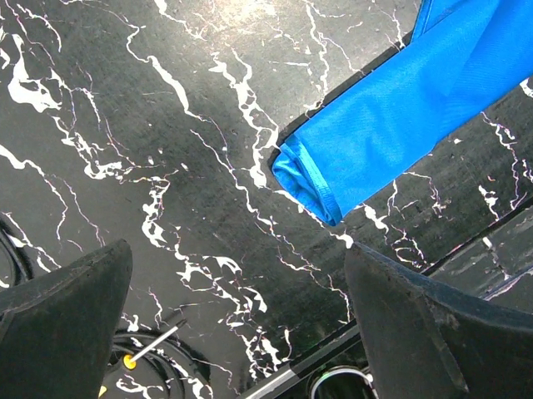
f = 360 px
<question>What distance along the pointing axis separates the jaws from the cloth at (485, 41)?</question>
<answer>18.3 centimeters</answer>
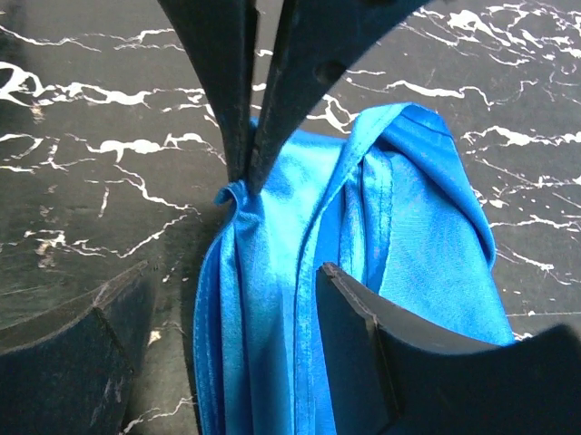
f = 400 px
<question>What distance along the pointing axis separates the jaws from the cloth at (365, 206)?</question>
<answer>5.0 centimeters</answer>
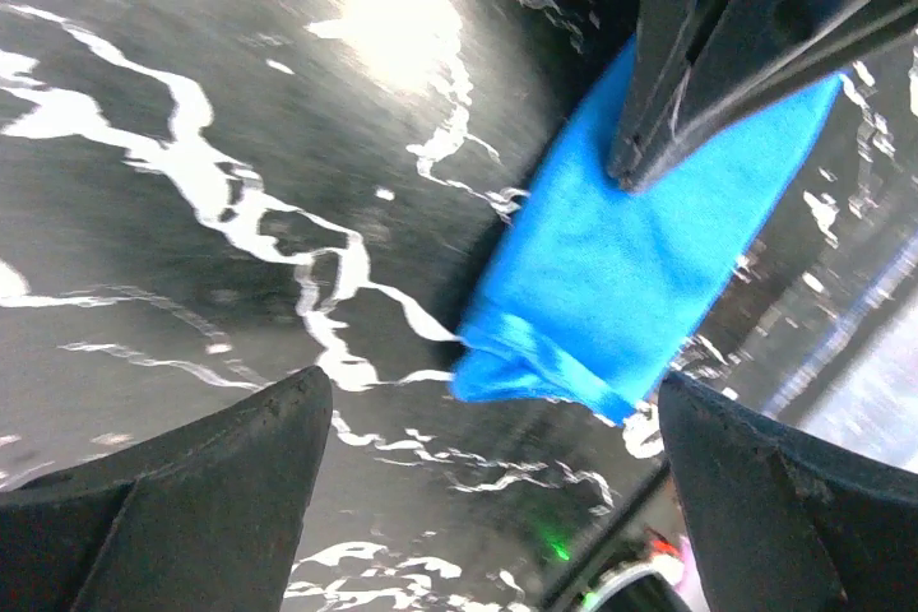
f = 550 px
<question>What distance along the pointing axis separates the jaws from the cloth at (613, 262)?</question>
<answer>4.3 centimeters</answer>
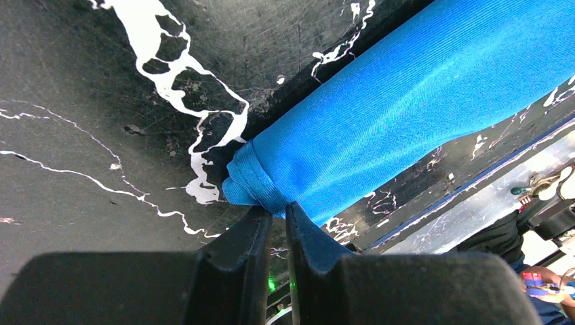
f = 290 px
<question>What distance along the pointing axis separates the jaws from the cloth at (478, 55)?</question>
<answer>0.9 centimeters</answer>
